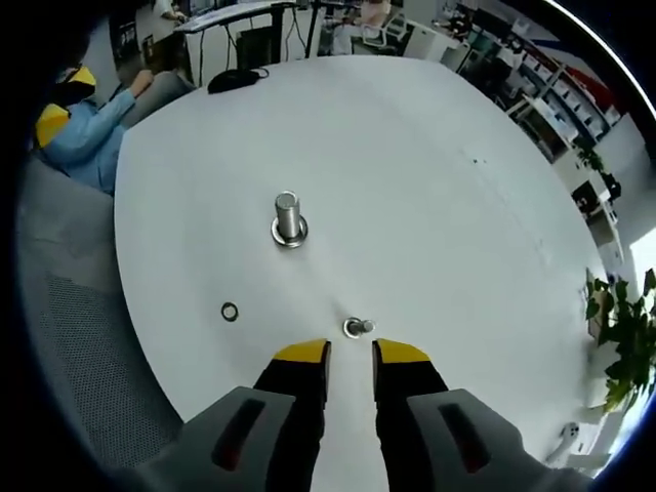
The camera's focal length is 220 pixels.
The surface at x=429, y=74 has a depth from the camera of 54.6 cm.
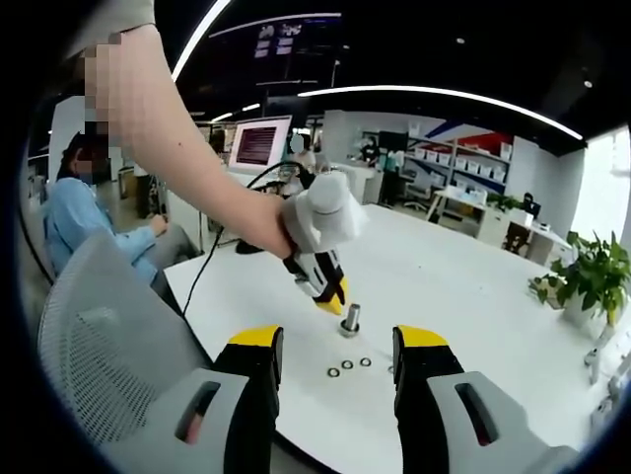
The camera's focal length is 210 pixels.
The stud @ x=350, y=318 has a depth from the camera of 34.1 cm.
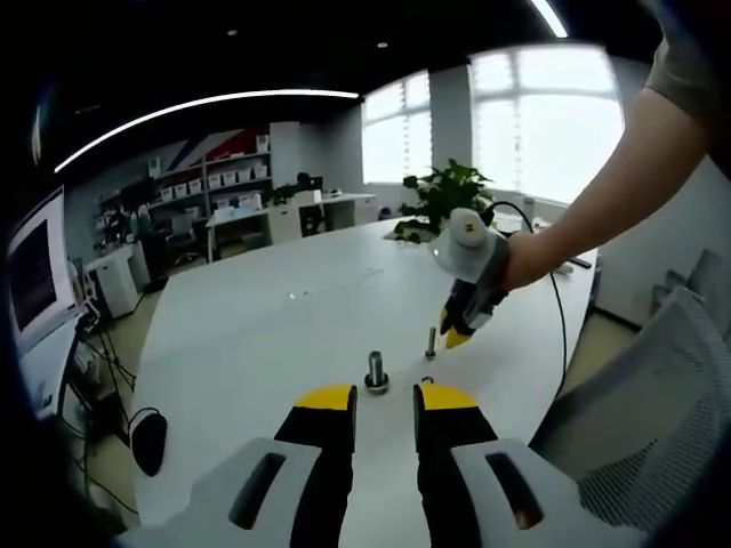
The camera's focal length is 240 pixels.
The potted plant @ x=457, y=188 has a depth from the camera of 96.3 cm.
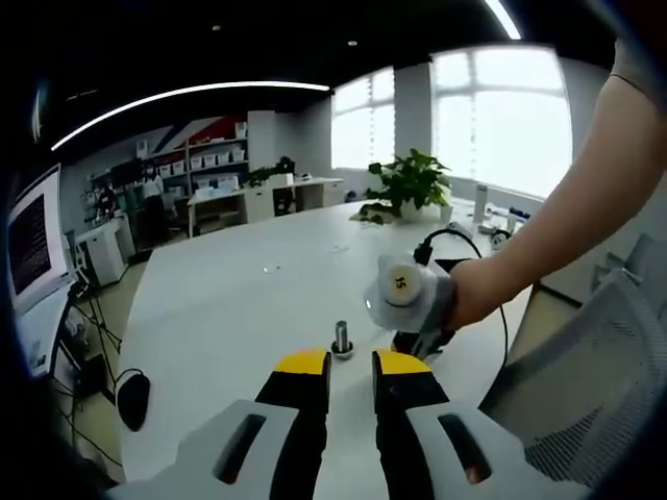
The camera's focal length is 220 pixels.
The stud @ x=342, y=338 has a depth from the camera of 31.4 cm.
